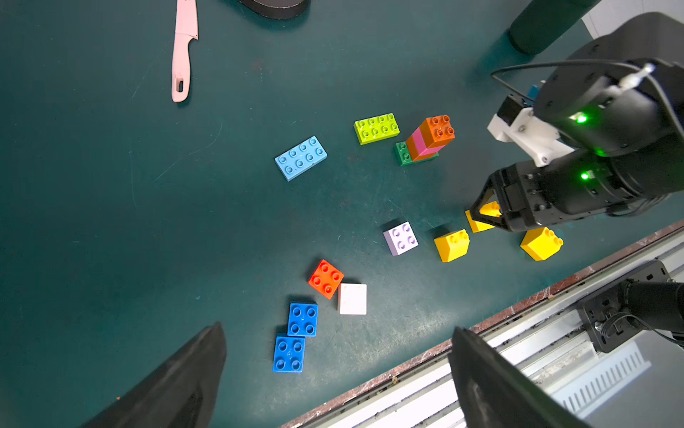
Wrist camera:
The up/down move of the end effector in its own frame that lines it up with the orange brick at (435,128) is thirty-six millimetres up.
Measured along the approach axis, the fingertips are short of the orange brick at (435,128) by two hundred fifty millimetres.
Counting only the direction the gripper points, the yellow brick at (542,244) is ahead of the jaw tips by two hundred nineteen millimetres.
